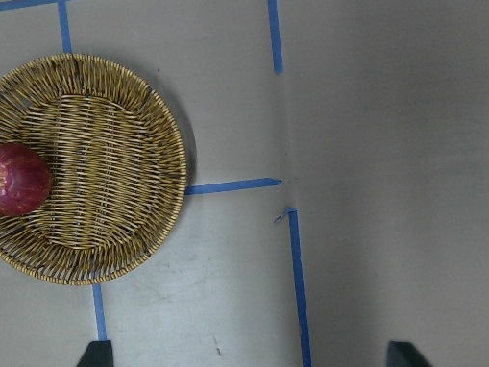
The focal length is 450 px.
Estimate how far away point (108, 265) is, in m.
0.503
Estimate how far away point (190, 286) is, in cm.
52.3
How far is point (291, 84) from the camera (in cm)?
50.4
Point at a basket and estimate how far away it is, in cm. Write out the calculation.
Pixel: (106, 134)
Edge pixels: (73, 54), (73, 284)
Size in the image = 284 − 54 = 230 px
Physical size ≈ 25.1 cm
Depth = focal length × physical size / size in the image = 450 × 25.1 / 230 = 49.1 cm
